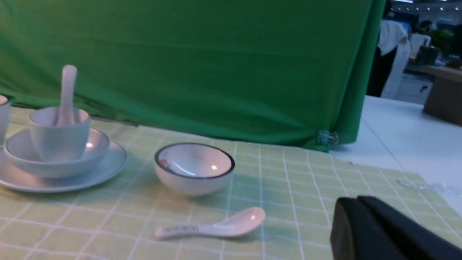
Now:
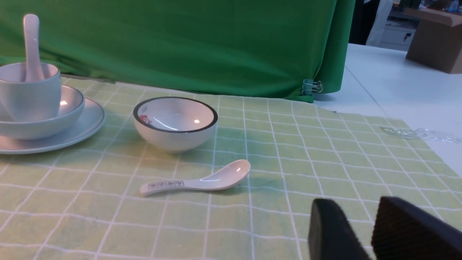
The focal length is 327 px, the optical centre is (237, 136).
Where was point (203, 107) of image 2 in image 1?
[221, 154]
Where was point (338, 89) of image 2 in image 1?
[354, 139]
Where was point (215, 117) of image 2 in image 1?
[232, 164]
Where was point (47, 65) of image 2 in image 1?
[79, 111]
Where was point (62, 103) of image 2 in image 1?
[88, 145]
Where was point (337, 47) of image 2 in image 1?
[352, 100]
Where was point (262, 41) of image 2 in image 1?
[279, 92]
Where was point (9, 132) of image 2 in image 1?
[37, 171]
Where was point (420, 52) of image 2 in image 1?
[436, 107]
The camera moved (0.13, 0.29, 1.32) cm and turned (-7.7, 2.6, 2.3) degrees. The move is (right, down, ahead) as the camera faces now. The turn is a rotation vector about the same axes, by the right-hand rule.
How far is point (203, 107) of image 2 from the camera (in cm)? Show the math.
Same point in image 1: (221, 154)
Lens distortion: small
Corrected for the turn = (221, 154) rotated by (7.7, -2.6, -2.3) degrees = (206, 111)
Parallax in y = 111 − 107 = 4 px, too small to triangulate
Depth ≈ 45.0 cm
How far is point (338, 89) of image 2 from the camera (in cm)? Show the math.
Same point in image 1: (354, 139)
Lens distortion: small
Corrected for the turn = (354, 139) rotated by (7.7, -2.6, -2.3) degrees = (338, 91)
Parallax in y = 91 − 89 = 2 px, too small to triangulate
Depth ≈ 66.5 cm
